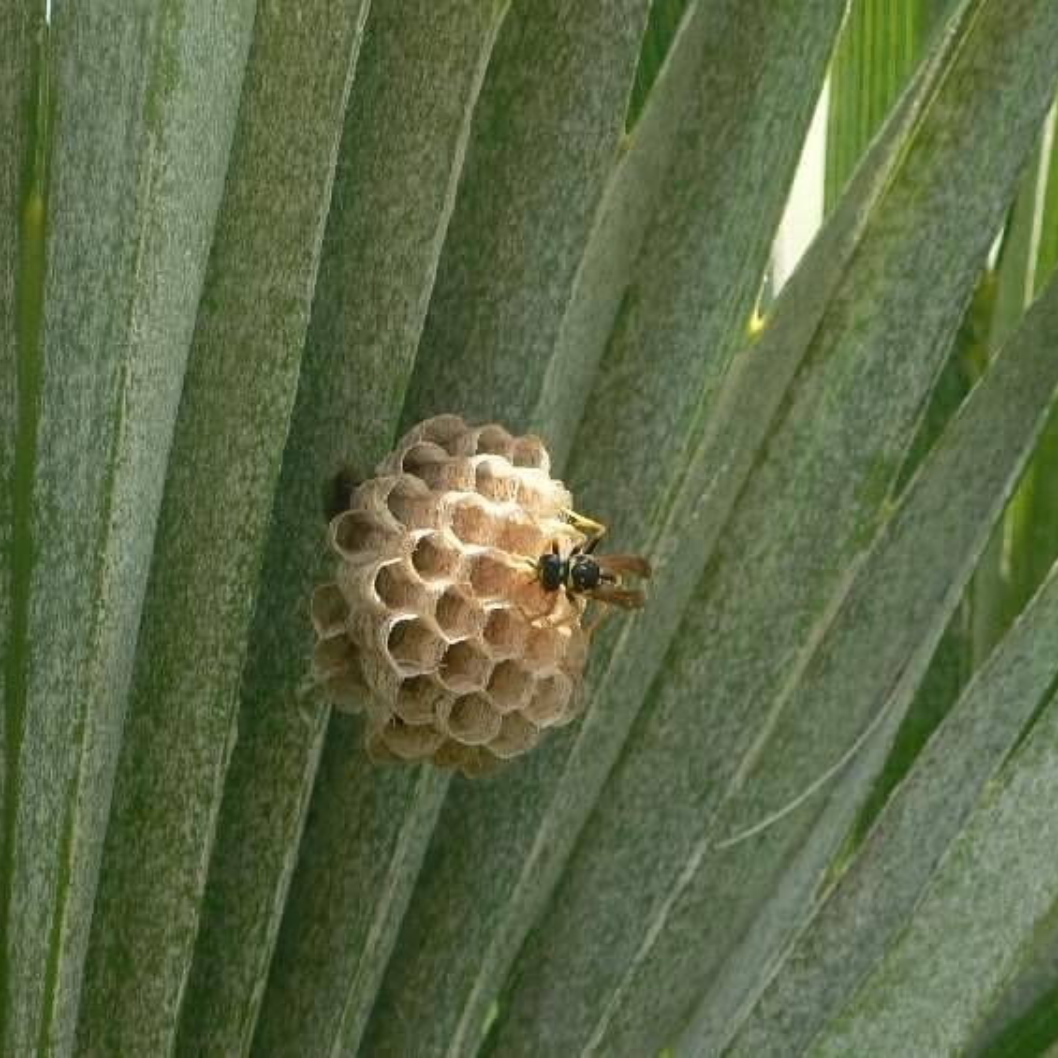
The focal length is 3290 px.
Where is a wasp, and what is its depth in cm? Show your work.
Pixel: (590, 570)
Endpoints: (551, 549), (643, 594)
Size in pixels = √((643 - 551)² + (594 - 549)²) = 102 px
Real size ≈ 1.4 cm
Depth = focal length × real size / size in pixels = 3290 × 1.4 / 102 = 45.2 cm
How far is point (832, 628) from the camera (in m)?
0.513
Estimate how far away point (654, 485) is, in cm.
49.7
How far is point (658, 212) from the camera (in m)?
0.503
